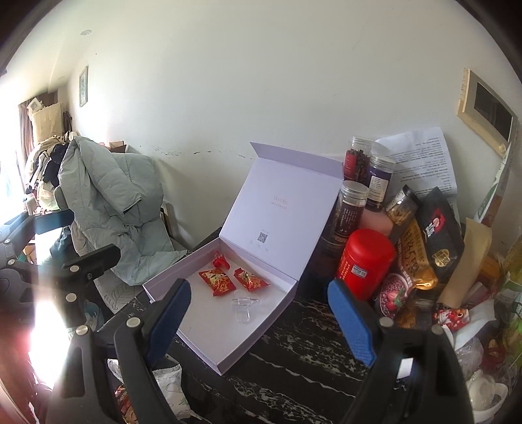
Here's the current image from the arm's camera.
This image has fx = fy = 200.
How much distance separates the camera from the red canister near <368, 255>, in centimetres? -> about 31.3 centimetres
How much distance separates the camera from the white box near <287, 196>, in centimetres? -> about 42.9 centimetres
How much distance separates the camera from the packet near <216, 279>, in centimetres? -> about 41.1 centimetres
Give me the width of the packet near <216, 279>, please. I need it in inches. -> about 1.8 inches
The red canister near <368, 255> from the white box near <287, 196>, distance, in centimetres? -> about 21.0 centimetres
